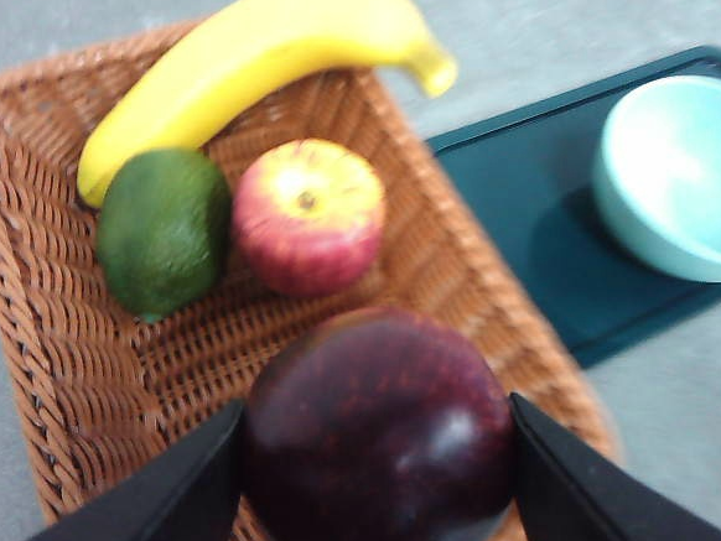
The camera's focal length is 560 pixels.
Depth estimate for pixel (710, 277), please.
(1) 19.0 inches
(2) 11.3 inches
2
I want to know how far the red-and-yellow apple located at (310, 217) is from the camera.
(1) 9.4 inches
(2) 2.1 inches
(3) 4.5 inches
1
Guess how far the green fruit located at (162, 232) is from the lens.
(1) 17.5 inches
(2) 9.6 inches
2
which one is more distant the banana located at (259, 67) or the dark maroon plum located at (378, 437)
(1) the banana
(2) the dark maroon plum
1
